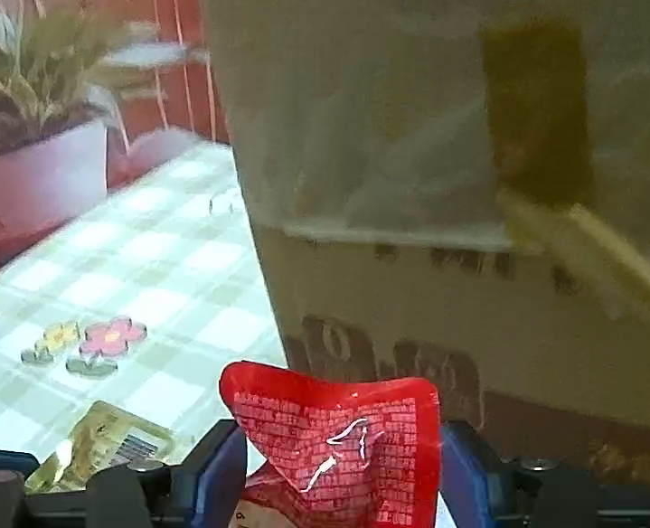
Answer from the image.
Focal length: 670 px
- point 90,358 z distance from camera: 37 cm
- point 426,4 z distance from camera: 17 cm
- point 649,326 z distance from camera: 18 cm
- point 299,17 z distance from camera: 20 cm
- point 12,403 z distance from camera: 35 cm
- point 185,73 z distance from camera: 62 cm
